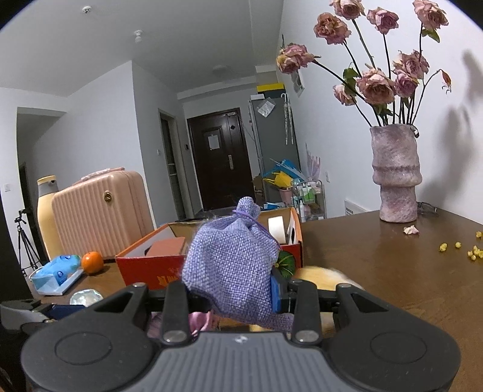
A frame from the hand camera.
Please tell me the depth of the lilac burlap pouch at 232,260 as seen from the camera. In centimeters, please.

12.3 centimeters

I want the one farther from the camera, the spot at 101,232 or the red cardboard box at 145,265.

the spot at 101,232

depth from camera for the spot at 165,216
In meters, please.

3.187 meters

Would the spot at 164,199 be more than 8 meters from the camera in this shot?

nope

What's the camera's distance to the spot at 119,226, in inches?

20.4 inches

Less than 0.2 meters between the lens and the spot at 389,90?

nope

